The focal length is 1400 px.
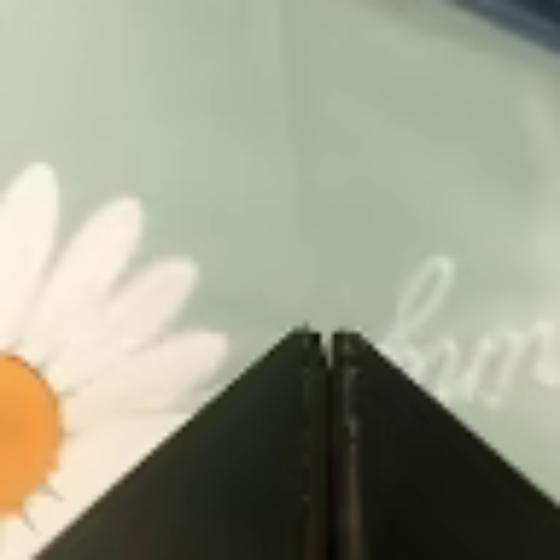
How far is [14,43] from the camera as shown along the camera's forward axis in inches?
11.81

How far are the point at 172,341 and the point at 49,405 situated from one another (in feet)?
0.10

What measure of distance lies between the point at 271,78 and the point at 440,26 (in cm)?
4.8

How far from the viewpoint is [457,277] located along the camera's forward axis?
1.164ft

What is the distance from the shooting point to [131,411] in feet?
1.06

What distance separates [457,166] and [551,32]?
4.4 cm

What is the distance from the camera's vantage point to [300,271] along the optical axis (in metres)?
0.34

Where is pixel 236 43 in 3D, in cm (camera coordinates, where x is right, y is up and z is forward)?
(-1.0, 5.4, 32.1)

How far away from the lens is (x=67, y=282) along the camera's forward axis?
1.023 feet

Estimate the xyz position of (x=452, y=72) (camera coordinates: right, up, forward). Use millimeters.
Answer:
(43, 52, 346)

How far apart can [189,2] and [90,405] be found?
3.66 inches

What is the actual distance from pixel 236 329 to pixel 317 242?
0.03 m

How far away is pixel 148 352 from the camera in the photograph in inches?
12.69

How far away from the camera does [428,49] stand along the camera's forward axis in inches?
13.48

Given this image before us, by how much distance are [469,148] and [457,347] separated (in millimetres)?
51

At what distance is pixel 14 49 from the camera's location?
0.985 feet

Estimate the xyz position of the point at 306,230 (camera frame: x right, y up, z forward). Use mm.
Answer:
(6, 12, 335)

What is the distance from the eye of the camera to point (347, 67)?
0.33m
